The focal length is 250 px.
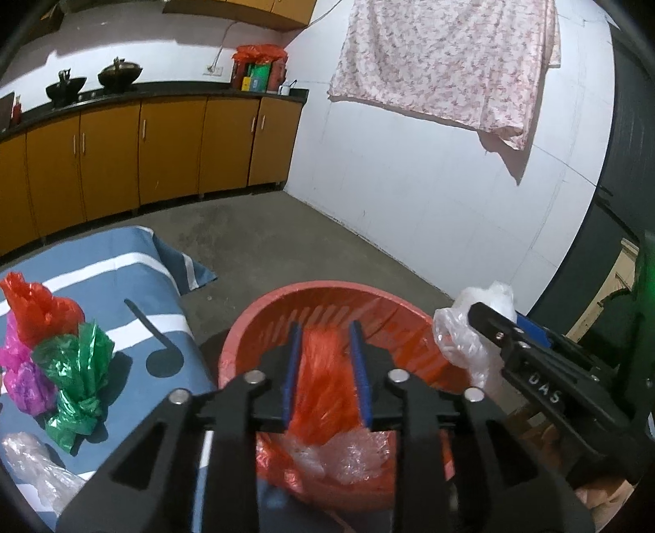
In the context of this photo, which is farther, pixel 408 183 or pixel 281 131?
pixel 281 131

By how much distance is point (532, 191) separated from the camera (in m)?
0.811

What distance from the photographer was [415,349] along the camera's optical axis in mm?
326

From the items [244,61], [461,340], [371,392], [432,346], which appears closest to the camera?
[371,392]

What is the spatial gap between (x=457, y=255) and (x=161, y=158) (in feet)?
5.732

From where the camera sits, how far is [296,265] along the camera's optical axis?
4.023 feet

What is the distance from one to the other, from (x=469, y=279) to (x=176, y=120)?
6.051ft

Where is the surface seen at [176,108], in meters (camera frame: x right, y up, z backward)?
(-0.849, 0.900, -1.024)

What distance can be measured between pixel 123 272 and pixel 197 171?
4.618ft

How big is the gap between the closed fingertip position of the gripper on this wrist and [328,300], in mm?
210

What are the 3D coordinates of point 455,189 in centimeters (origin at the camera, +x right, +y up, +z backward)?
(63.7, 38.9, -109.1)

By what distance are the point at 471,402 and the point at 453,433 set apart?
1.2 cm

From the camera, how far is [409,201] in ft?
4.245

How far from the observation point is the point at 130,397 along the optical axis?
5.51 inches

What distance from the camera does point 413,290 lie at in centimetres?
126.6

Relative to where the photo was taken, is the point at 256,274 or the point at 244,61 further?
the point at 244,61

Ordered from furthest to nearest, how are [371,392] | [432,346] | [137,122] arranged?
[137,122] > [432,346] > [371,392]

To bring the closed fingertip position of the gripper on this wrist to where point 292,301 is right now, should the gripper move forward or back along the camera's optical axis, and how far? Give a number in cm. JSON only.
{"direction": "forward", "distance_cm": 17.7}

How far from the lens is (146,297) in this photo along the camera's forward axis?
229 mm

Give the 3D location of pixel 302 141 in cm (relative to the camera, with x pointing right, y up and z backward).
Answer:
(-18.4, 94.9, -171.5)

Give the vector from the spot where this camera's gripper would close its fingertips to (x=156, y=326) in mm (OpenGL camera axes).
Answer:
(-169, -23, -74)

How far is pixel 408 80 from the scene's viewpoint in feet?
3.392

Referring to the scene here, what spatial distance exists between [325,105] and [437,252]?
1.209 meters

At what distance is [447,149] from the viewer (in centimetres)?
105.0

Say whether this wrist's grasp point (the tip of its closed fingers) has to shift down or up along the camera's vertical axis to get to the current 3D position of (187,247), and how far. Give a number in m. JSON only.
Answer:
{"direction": "up", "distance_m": 0.141}

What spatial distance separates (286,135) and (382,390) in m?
1.930

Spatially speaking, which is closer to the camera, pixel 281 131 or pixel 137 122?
pixel 137 122
